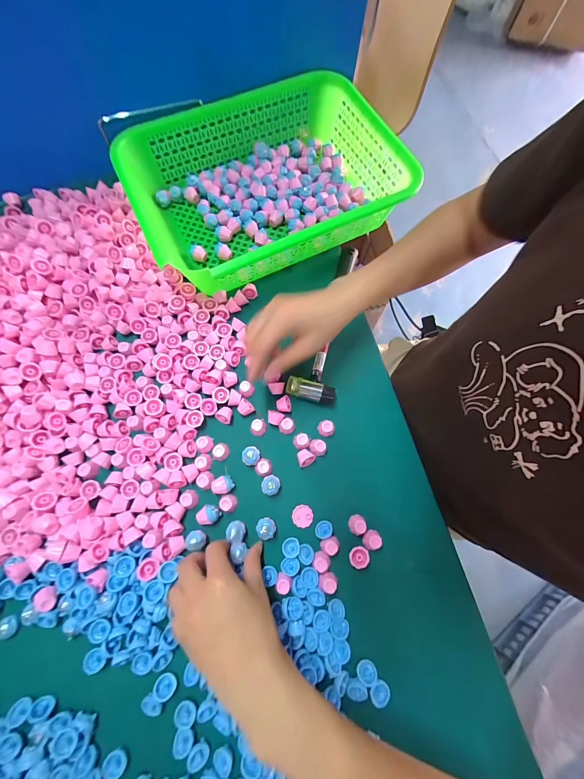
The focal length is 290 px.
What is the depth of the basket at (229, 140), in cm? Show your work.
Edge pixels: (146, 242), (396, 135)
Actual size: about 38.8 cm
Size in the image = sqrt((396 - 146)^2 + (242 - 135)^2) = 272 px
Distance from the camera = focal length * actual size / size in the image = 290 * 38.8 / 272 = 41.4 cm
